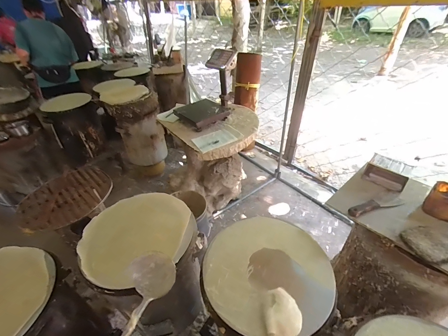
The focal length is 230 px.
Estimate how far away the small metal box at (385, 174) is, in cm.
83.5
